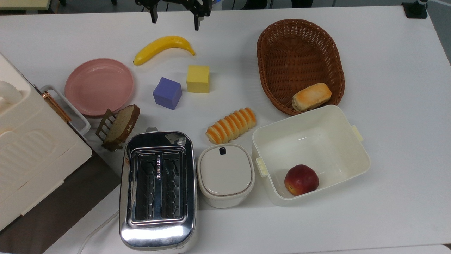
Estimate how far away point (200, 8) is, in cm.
62.4
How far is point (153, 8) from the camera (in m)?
0.641
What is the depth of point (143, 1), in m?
0.625
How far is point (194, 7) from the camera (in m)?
0.612
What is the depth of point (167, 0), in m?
0.608
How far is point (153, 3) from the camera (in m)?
0.618
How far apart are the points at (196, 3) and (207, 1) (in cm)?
4.1
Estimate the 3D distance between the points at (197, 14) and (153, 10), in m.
0.093
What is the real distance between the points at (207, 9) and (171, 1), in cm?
7.2
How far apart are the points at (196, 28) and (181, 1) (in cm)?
7.2
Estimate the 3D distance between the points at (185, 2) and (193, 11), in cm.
2.8
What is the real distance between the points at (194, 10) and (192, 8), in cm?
0.5
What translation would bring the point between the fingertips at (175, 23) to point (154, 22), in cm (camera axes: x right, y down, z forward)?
-4.4, 0.0, -0.7
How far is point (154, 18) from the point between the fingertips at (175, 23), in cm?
4.5
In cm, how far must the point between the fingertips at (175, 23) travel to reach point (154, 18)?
4.6
